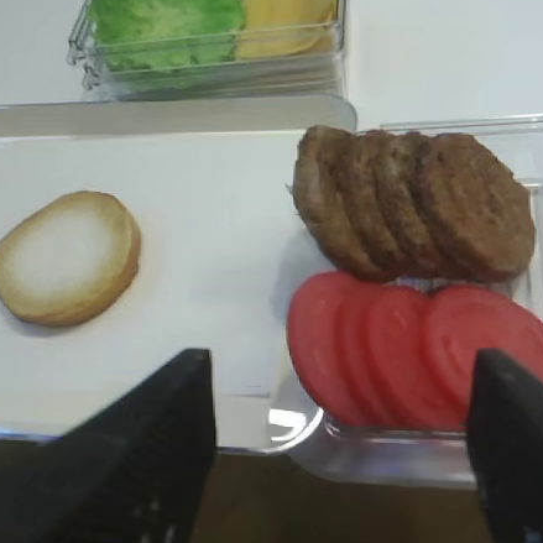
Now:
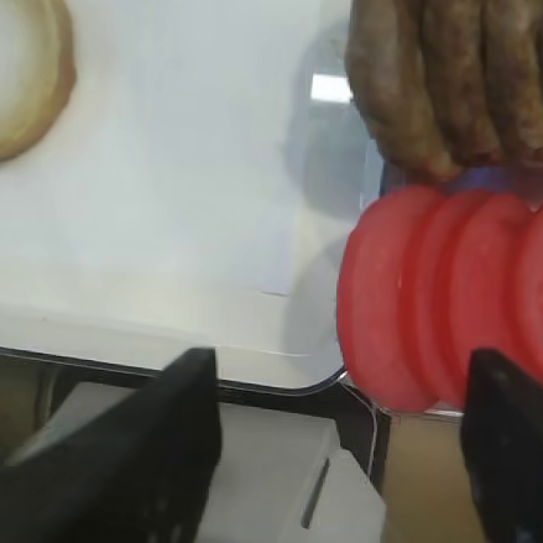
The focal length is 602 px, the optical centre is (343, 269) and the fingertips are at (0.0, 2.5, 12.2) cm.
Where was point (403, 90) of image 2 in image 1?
[326, 202]
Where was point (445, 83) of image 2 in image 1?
[355, 206]
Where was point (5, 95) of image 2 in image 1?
[89, 274]
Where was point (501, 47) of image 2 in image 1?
[385, 185]
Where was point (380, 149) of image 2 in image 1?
[318, 245]
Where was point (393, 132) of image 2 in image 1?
[322, 227]
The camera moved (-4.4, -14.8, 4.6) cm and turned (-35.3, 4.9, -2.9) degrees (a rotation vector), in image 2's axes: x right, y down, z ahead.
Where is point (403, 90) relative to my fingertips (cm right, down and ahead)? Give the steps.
Match in image 1: (326, 202)
Lens distortion: small
Corrected for the turn = (326, 202) rotated by (35.3, -4.9, 2.9) degrees = (274, -272)
Parallax in y = -272 − 90 = -362 px
Pixels from centre = -272 − 269 = -541 px
Depth = (focal length × move down − pixels from centre × move ahead) ÷ parallax = (602 × (-14.8) − (-541) × 4.6) ÷ (-362) = (-8909.6 − (-2488.6)) ÷ (-362) = -6421 ÷ (-362) = 17.7 cm
Right of the camera = (x − centre x) × depth ÷ focal length = (403 − 343) × 17.7 ÷ 602 = 1.8 cm
Down from the camera = (y − centre y) × depth ÷ focal length = (90 − 269) × 17.7 ÷ 602 = -5.3 cm
Offset = (right, down, depth) − fingertips = (1.8, -5.3, 17.7) − (0.0, 2.5, 12.2) = (1.8, -7.8, 5.5) cm
Between the fingers? no
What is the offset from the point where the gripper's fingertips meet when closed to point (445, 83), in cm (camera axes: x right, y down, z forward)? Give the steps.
Match in image 1: (355, 206)
Lens distortion: small
Corrected for the turn = (355, 206) rotated by (35.3, -4.9, 2.9) degrees = (313, -261)
Parallax in y = -261 − 83 = -344 px
Pixels from centre = -261 − 269 = -530 px
Depth = (focal length × move down − pixels from centre × move ahead) ÷ parallax = (602 × (-14.8) − (-530) × 4.6) ÷ (-344) = (-8909.6 − (-2438)) ÷ (-344) = -6471.6 ÷ (-344) = 18.8 cm
Right of the camera = (x − centre x) × depth ÷ focal length = (445 − 343) × 18.8 ÷ 602 = 3.2 cm
Down from the camera = (y − centre y) × depth ÷ focal length = (83 − 269) × 18.8 ÷ 602 = -5.8 cm
Offset = (right, down, depth) − fingertips = (3.2, -5.8, 18.8) − (0.0, 2.5, 12.2) = (3.2, -8.3, 6.6) cm
Between the fingers? no
